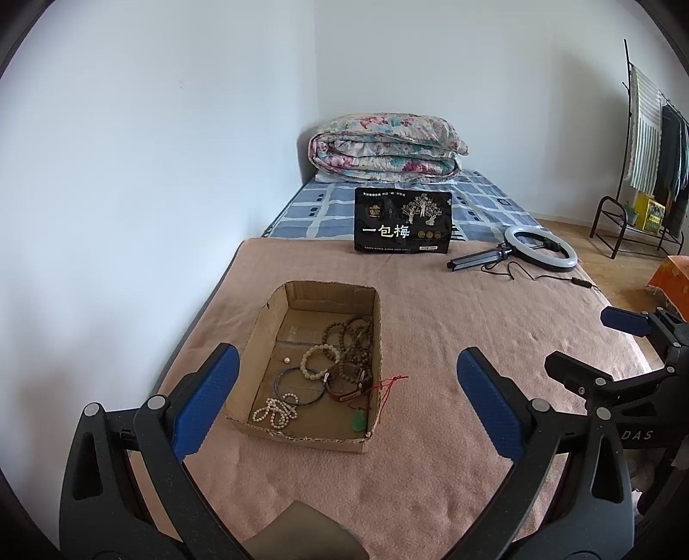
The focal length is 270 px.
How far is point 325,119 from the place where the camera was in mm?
1456

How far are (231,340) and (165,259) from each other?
186 millimetres

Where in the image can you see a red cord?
(388,385)

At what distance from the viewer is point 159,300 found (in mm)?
375

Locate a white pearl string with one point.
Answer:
(276, 412)

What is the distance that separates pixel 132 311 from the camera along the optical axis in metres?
0.308

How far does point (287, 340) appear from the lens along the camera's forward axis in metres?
0.412

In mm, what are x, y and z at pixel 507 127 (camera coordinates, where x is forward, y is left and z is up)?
(1322, -1070, 950)

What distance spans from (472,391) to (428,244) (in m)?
0.556

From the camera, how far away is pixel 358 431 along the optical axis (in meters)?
0.286

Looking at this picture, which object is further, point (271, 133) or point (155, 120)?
point (271, 133)

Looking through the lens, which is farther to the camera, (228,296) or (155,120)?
(228,296)

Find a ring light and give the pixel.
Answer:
(541, 250)

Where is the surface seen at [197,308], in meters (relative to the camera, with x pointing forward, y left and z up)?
(0.483, 0.303, -0.076)

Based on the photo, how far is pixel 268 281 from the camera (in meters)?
0.555

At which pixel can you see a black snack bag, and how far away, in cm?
(403, 222), 60.5 cm

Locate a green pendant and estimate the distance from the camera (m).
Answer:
(358,420), 0.298 m

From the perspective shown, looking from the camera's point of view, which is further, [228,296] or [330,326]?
[228,296]

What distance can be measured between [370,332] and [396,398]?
0.124 meters

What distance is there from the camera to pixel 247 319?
0.458m

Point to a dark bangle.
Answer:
(297, 388)

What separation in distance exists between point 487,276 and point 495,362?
24.8 cm

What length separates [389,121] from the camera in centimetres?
104.1
